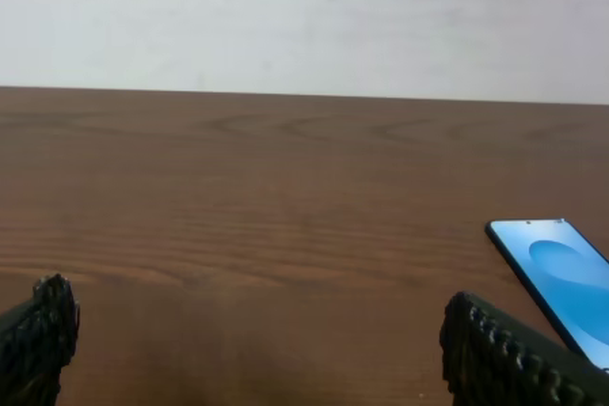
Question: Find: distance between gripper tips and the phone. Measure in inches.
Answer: 12.3 in.

